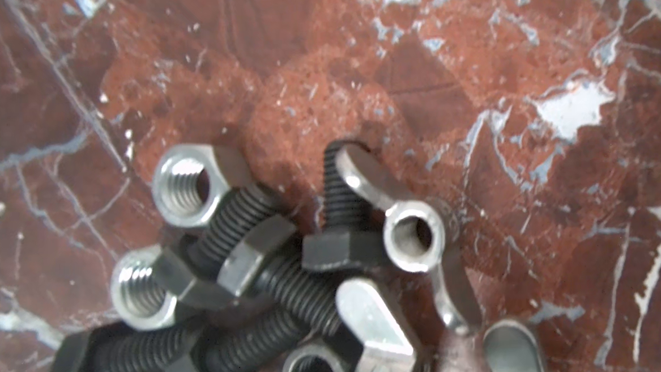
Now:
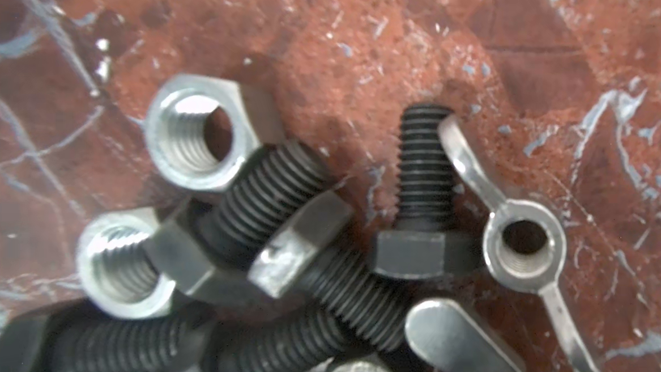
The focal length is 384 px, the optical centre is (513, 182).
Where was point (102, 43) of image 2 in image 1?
[128, 133]
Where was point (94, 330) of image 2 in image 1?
[123, 341]
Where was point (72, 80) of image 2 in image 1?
[110, 162]
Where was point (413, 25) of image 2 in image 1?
[336, 85]
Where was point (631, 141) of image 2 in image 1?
[505, 147]
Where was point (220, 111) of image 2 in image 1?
[204, 169]
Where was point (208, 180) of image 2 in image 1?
[194, 218]
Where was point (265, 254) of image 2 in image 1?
[227, 263]
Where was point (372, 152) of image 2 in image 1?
[315, 184]
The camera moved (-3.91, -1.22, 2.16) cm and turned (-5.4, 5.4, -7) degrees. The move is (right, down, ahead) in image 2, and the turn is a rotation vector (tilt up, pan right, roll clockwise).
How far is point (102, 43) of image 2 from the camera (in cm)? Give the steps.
Same point in image 1: (128, 133)
Lens distortion: small, but non-square pixels can throw off triangulation
Estimated depth ≈ 9.5 cm
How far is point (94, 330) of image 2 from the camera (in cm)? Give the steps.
Same point in image 1: (123, 341)
Lens distortion: small, but non-square pixels can throw off triangulation
Estimated depth ≈ 8.7 cm
